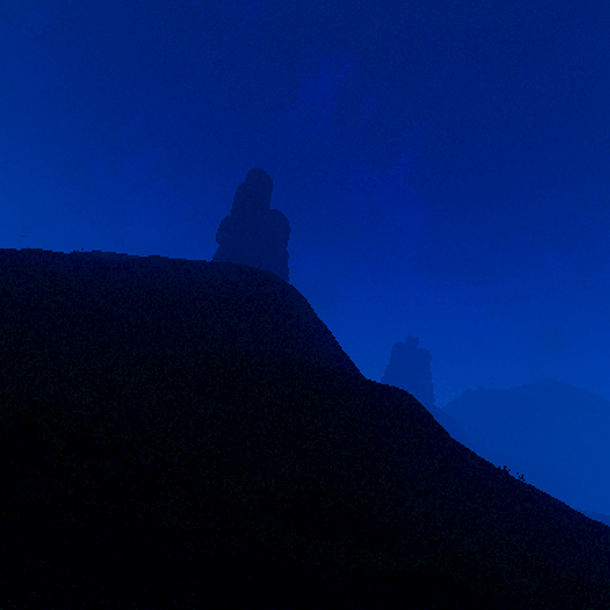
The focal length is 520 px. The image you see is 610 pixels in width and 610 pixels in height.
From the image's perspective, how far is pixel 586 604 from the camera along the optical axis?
1935cm

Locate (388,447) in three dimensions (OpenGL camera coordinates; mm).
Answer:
(4251, -7302, -26277)

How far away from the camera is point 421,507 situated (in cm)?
2510

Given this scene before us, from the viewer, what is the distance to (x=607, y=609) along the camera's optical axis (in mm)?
19956

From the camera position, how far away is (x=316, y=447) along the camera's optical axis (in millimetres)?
21837

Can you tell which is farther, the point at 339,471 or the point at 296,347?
the point at 296,347

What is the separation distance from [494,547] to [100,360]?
19.8 meters

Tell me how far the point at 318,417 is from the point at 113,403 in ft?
29.3

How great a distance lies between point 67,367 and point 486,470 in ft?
77.4

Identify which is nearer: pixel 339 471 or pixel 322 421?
pixel 339 471

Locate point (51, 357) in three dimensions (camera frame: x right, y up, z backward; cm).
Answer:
(-1186, -251, -2425)

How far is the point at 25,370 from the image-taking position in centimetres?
2131

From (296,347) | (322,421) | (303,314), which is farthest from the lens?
(303,314)

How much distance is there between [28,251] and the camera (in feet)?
138

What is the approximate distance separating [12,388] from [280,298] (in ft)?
91.3

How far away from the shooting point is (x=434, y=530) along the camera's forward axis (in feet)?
72.1

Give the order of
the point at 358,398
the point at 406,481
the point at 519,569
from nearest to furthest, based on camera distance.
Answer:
the point at 519,569, the point at 406,481, the point at 358,398

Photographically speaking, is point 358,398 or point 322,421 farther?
point 358,398

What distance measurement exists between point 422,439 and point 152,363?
1531 centimetres

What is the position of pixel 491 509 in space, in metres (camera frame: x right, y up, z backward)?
(9.73, -10.72, -26.78)

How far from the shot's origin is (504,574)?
18127 millimetres

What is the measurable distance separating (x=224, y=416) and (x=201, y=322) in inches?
567

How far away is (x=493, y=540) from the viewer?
77.2ft
